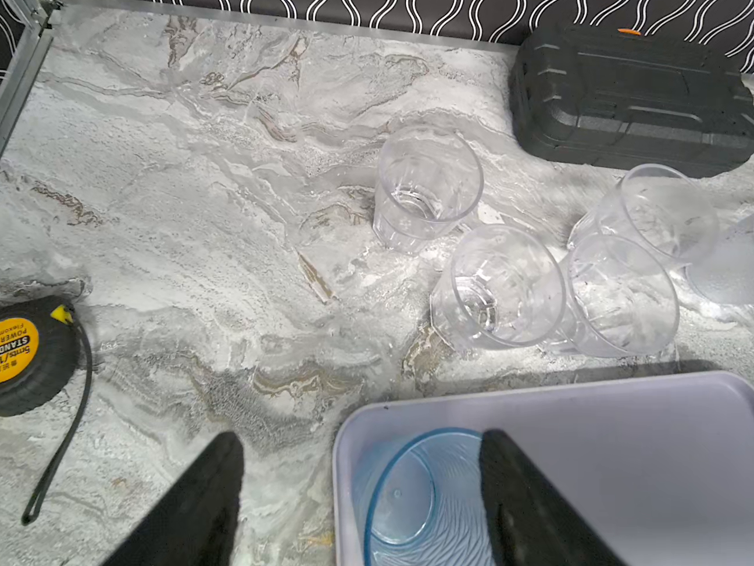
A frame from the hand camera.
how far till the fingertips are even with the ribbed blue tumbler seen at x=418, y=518 10.0 centimeters
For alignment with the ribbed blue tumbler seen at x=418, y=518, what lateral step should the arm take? 3.8 centimeters to the right
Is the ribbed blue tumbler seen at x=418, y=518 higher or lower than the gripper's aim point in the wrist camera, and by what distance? 20.9 centimeters down
